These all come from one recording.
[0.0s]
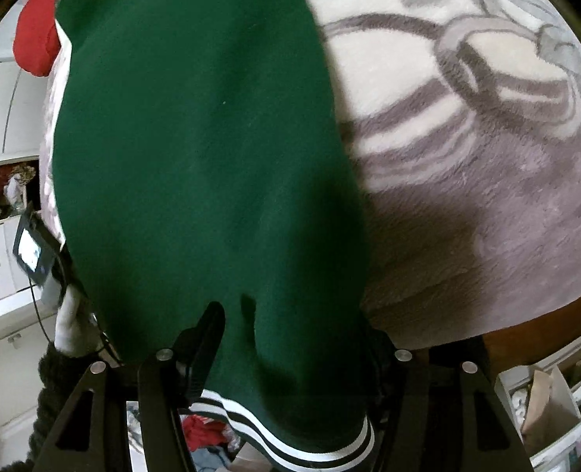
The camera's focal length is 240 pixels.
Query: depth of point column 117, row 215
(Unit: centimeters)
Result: 20.6
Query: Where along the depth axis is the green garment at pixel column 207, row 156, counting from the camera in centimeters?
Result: 17.7
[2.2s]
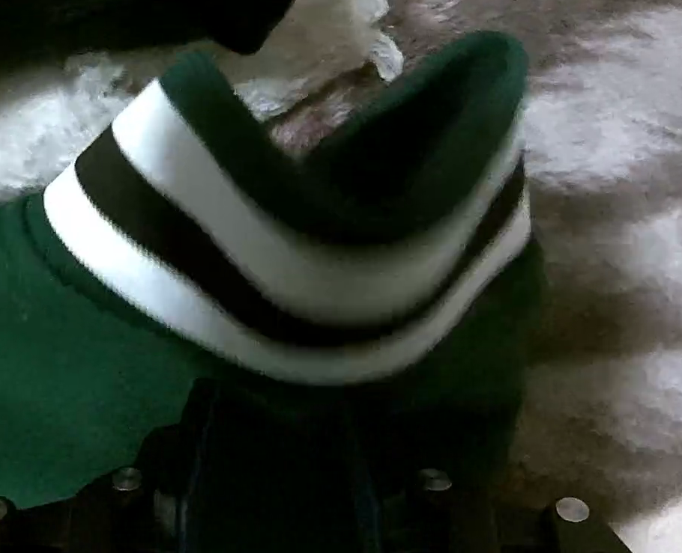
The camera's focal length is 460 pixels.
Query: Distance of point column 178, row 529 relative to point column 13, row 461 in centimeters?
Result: 7.3
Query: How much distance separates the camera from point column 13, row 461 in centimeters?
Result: 10.3
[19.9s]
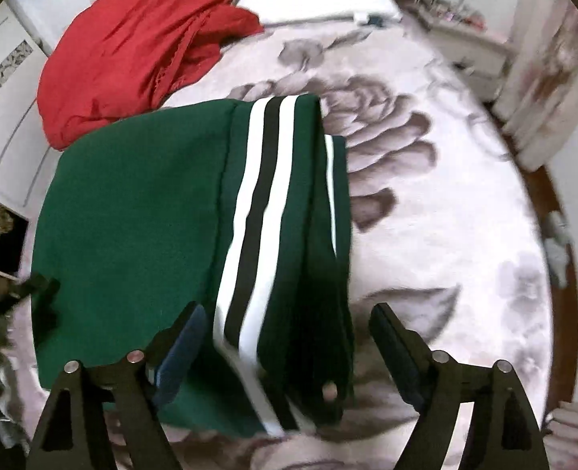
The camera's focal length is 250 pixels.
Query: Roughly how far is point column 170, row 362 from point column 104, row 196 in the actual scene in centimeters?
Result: 15.1
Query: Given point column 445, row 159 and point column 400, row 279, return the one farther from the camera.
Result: point column 445, row 159
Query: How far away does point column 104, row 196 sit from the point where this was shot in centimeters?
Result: 15.5
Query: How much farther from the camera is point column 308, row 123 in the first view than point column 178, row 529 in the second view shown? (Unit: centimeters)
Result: 8.1
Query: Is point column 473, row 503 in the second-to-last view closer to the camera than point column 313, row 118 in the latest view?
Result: Yes.
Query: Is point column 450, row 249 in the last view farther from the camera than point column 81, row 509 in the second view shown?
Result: Yes.
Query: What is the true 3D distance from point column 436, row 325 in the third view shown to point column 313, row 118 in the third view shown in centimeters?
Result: 16.9
